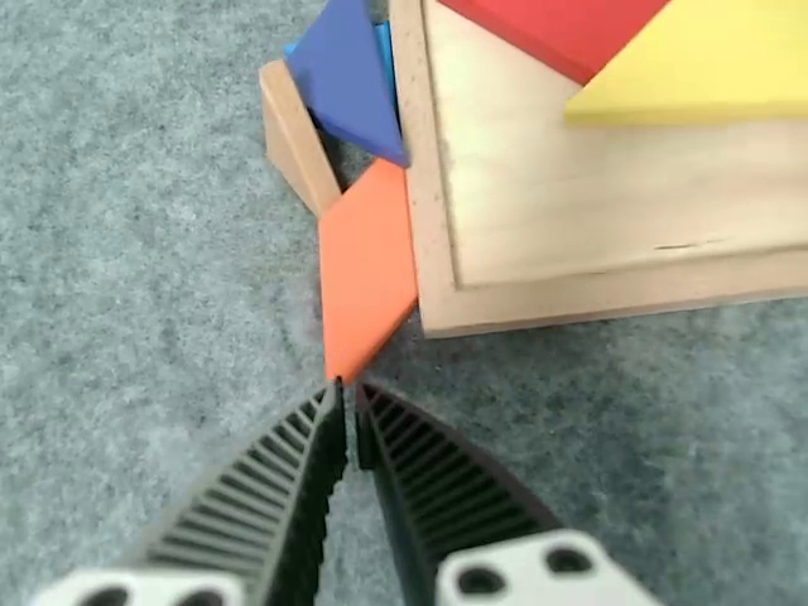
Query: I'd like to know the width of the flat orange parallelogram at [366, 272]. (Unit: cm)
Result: 2.3 centimeters
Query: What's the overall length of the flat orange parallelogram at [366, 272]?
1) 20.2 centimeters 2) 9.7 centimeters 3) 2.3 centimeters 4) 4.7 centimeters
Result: 4
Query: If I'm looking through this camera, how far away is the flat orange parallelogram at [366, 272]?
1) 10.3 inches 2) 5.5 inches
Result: 2
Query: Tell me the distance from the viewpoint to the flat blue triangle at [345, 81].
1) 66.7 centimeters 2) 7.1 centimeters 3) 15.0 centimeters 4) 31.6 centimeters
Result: 3
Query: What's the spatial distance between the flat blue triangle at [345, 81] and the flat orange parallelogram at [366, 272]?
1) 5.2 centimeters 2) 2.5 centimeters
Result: 1
